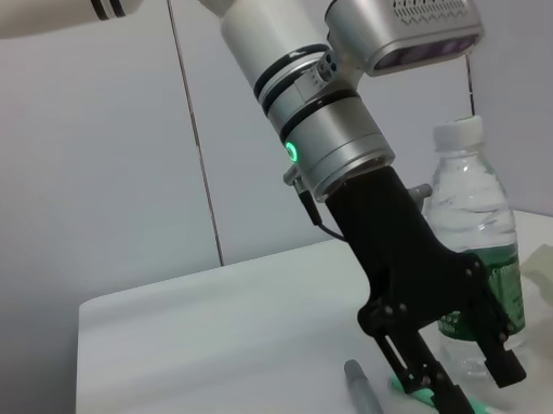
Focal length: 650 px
How far from the camera would you say the surface at 468,294 is? Approximately 370 millimetres.
How far from the camera would you say the surface at 455,125 is? Approximately 443 millimetres.
How far from the camera would you say the surface at 24,259 is? Approximately 834 millimetres.
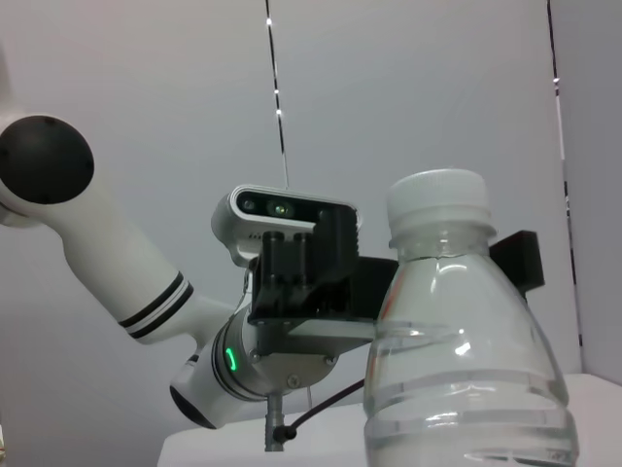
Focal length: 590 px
How far from the camera would you say the surface at 354,201 is? Approximately 824 millimetres.
How far from the camera would you say the surface at 153,175 is? Approximately 792 millimetres.
How far from the camera would you say the surface at 374,70 is? Approximately 818 millimetres.
